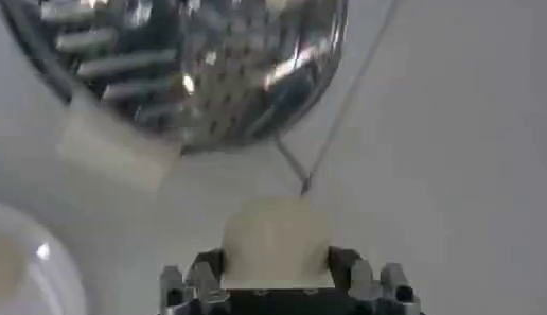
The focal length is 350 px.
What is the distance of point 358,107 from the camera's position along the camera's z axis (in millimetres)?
652

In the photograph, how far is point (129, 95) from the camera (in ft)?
1.017

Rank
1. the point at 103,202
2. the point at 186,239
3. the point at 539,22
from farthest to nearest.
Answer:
1. the point at 539,22
2. the point at 186,239
3. the point at 103,202

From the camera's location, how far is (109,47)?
0.989 feet

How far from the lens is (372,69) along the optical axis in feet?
2.208

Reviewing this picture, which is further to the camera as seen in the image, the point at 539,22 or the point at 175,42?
the point at 539,22

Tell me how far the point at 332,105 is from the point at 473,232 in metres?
0.502

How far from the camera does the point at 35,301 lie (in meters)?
0.367

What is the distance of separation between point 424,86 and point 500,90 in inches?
12.53

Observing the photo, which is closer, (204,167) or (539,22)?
(204,167)

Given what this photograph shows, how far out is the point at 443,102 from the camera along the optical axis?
0.790m

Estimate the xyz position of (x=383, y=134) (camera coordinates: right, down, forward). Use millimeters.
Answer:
(211, -44, 687)

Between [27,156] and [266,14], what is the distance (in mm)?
307

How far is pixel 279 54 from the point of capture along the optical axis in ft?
1.200

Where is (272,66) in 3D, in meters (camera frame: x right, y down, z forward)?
(-0.001, -0.093, 0.366)

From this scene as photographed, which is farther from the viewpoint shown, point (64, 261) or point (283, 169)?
point (283, 169)

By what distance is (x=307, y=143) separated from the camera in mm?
595

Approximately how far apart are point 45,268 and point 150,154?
22.0 cm

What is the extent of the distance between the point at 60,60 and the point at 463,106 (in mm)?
825

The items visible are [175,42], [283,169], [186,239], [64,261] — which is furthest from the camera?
[283,169]

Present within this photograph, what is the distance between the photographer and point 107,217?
16.71 inches

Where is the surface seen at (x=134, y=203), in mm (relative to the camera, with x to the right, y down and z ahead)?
(-179, 58, 442)

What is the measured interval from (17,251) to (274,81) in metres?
0.327
